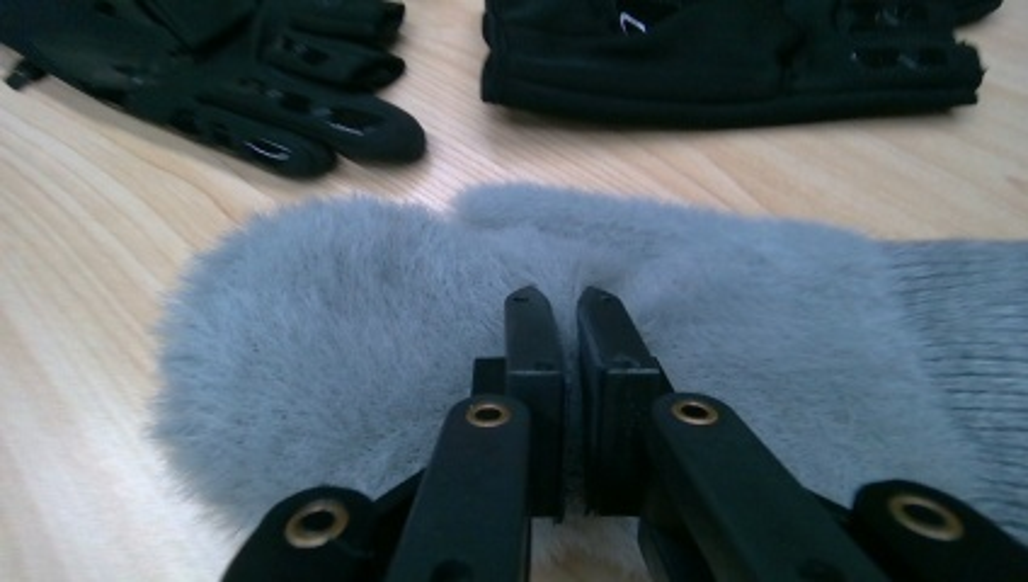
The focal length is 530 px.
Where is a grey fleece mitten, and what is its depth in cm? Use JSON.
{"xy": [852, 333], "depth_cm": 13.9}
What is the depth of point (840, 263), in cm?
15.9
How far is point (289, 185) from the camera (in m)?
0.19
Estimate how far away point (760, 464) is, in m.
0.06
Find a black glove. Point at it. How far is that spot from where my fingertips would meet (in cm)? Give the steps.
Where the fingertips would meet: at (554, 321), depth ≈ 11.2 cm
Black glove: at (701, 64), depth ≈ 19.5 cm
Forward = object depth − fingertip depth = 19.5 − 11.2 = 8.3 cm
Right of the fingertips ≈ 6.1 cm
Down from the fingertips ≈ -9.1 cm
Straight-line distance = √(forward² + right² + down²) = √(8.3² + 6.1² + (-9.1)²) = 13.7 cm
